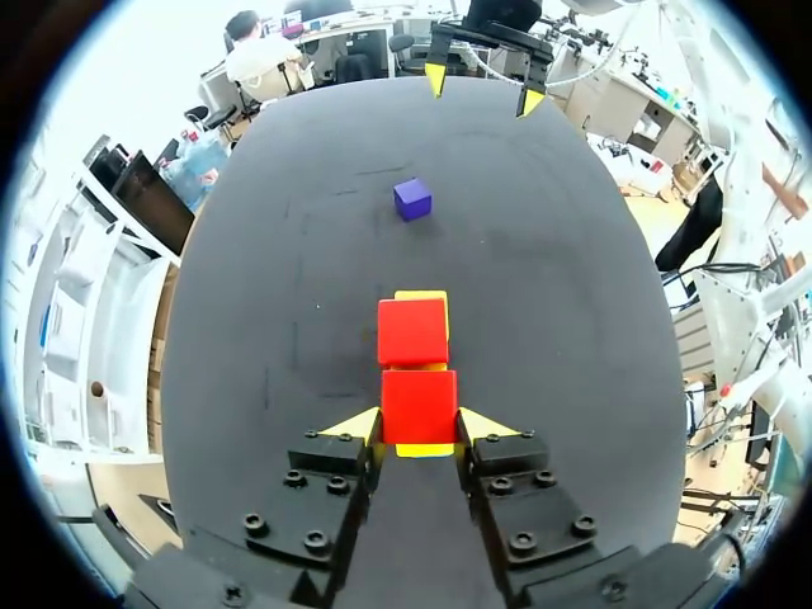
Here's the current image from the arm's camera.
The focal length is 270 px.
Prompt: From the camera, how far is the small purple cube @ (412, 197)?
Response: about 26.0 centimetres

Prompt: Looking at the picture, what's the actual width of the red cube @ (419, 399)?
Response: about 3.0 centimetres

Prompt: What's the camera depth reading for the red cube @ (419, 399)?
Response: about 10.1 centimetres

